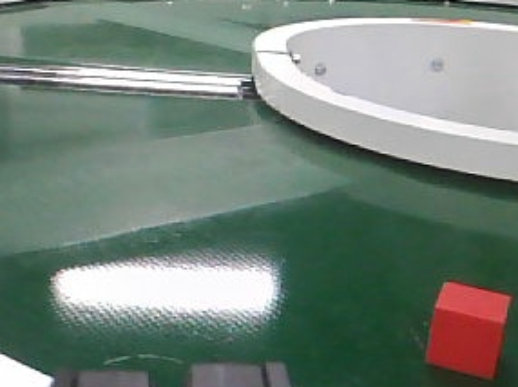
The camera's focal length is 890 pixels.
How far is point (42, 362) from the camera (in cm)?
46.2
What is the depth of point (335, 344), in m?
0.49
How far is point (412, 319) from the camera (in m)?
0.53
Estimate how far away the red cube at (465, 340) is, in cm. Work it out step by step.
Real size ≈ 4.7 cm
Edges: (458, 372), (477, 288)
Size in pixels = sqrt((477 - 458)^2 + (372 - 288)^2) = 86 px
Distance from the camera = focal length * real size / size in pixels = 890 * 4.7 / 86 = 48.6 cm
